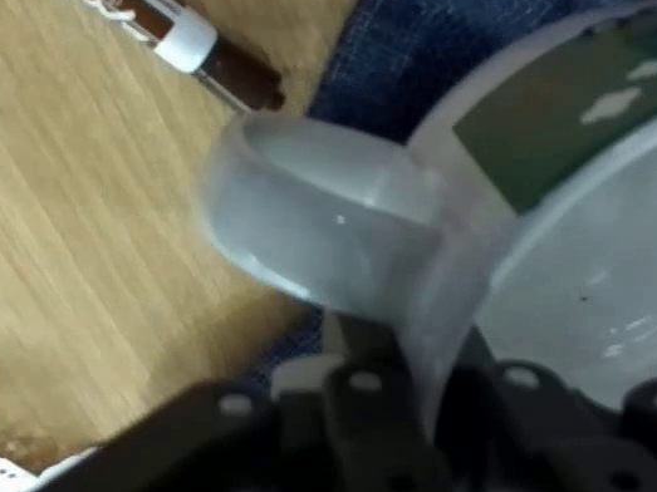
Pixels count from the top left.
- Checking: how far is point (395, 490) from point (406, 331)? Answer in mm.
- 50 millimeters
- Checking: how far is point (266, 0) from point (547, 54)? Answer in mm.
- 128 millimeters
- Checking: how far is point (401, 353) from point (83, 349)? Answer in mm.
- 218 millimeters
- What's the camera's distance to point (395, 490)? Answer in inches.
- Approximately 3.8 inches.
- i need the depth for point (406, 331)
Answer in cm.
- The depth is 14.6 centimeters.
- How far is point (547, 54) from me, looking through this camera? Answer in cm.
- Around 15.7 centimeters.
